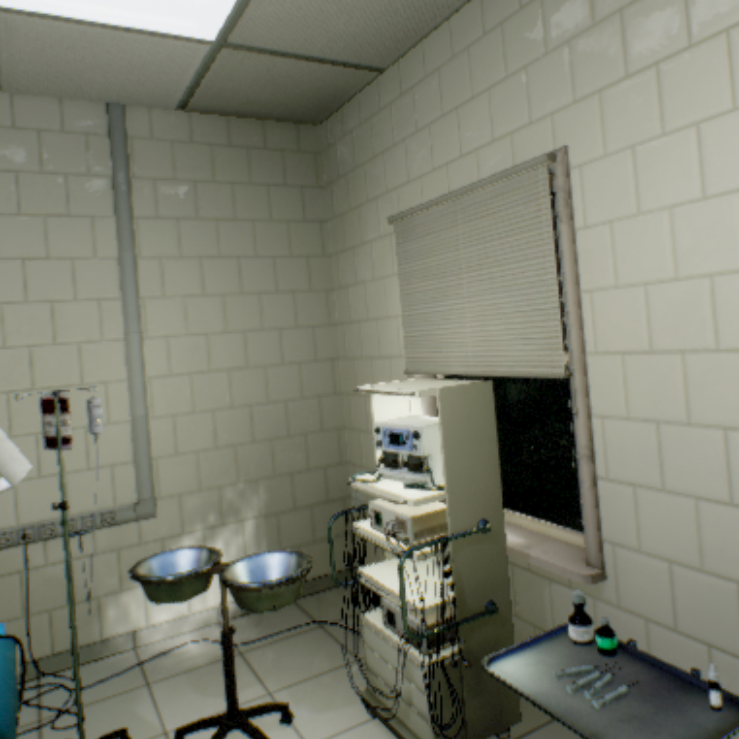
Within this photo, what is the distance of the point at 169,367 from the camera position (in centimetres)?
396

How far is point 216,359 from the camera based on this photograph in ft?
13.4

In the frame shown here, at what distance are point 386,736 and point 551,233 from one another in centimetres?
228

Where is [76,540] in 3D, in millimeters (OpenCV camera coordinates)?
(-1691, 970, 3743)

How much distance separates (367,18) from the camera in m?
2.91

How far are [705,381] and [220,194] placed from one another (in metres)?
3.18

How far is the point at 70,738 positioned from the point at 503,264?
2970mm

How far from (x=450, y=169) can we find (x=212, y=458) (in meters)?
2.36

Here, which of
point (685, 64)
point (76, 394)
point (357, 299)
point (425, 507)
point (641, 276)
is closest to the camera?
point (685, 64)

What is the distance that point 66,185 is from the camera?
144 inches

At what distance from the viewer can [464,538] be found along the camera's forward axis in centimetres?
257

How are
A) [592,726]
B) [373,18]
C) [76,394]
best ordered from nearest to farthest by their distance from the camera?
1. [592,726]
2. [373,18]
3. [76,394]

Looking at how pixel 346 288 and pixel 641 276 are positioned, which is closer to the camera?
pixel 641 276

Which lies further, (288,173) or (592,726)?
(288,173)

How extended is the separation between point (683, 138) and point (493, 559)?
1.77 m

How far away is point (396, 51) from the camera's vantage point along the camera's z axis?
3281 millimetres

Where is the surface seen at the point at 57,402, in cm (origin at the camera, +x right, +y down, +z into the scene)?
(-131, 13, 267)

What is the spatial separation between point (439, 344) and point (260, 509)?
1.80 m

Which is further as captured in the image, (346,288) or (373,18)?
(346,288)

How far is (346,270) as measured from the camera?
4275 mm

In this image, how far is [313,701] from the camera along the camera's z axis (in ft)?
10.4

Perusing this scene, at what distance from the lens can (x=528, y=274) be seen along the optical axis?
2.65 m

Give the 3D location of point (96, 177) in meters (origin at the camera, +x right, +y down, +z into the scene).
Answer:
(-1.65, -1.18, 3.73)
